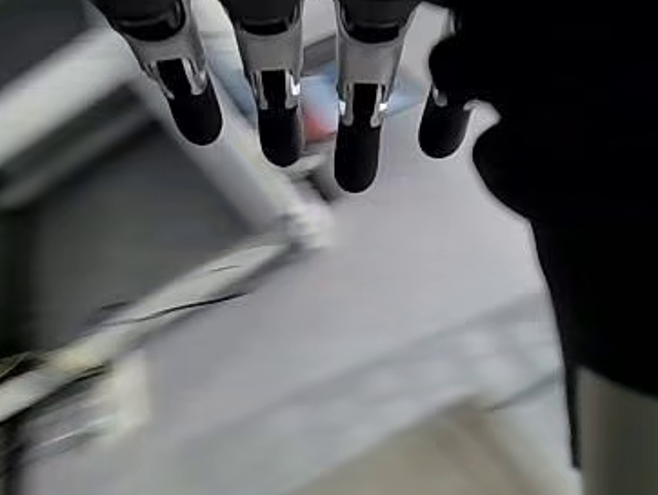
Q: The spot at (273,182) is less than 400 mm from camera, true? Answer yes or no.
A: no
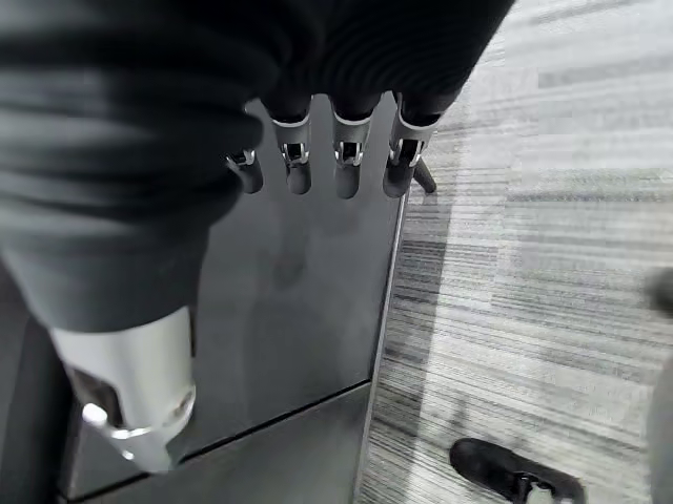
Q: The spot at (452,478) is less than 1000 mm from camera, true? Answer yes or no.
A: yes
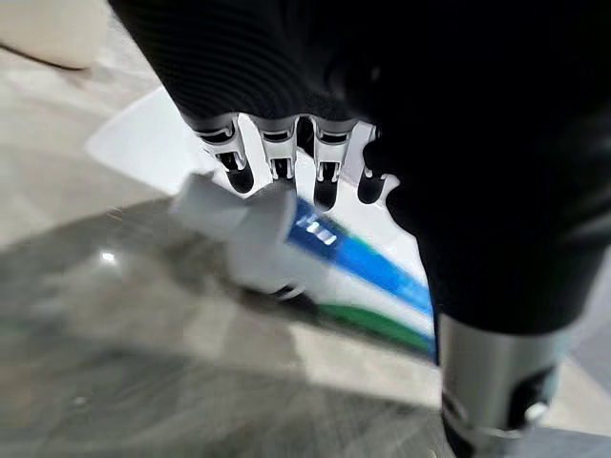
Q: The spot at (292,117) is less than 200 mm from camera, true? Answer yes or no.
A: yes
